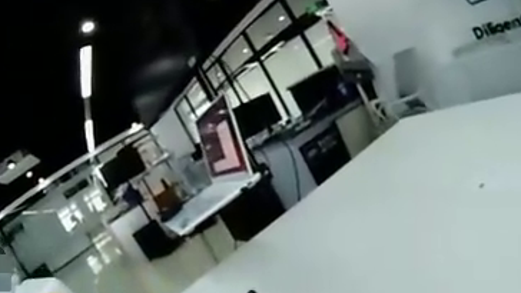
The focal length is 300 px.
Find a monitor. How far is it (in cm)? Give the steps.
Pixel: (219, 135)
Opposite edges: (208, 106), (232, 175)
Size in pixels = √((232 − 208)² + (175 − 106)²) = 73 px
Actual size ≈ 22.3 cm
Distance = focal length × actual size / size in pixels = 300 × 22.3 / 73 = 91.6 cm
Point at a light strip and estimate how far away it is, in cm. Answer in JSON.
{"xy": [85, 49], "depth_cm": 226.0}
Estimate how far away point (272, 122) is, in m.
2.88
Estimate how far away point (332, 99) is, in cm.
251.3
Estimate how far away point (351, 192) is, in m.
0.70
